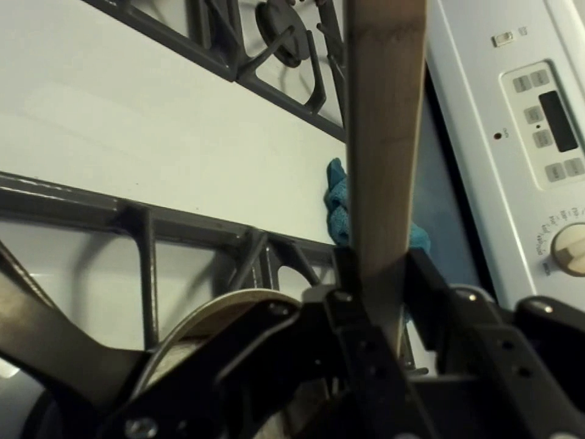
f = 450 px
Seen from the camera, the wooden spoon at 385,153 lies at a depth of 5 inches.
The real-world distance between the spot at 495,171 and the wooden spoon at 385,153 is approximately 16 inches.
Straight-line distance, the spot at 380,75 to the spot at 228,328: 3 inches.
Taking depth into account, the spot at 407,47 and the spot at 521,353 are 3 inches apart.
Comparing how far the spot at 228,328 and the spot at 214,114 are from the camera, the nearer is the spot at 228,328.
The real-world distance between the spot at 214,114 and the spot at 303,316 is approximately 11 inches.
